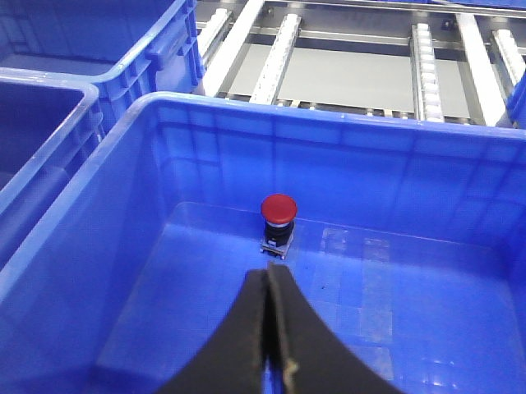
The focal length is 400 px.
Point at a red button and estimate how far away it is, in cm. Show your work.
Position in the image: (278, 207)
Edges: (260, 208), (297, 208)
Apparent span = 297 - 260 = 37 px
Actual span ≈ 3.8 cm
Distance from the camera = focal length * actual span / apparent span = 400 * 3.8 / 37 = 41.1 cm
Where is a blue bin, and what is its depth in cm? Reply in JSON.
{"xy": [406, 258], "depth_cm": 46.8}
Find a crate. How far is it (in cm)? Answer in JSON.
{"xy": [50, 119], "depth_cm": 47.9}
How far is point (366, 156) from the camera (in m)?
0.42
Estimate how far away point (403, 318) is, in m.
0.42
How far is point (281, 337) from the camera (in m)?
0.08
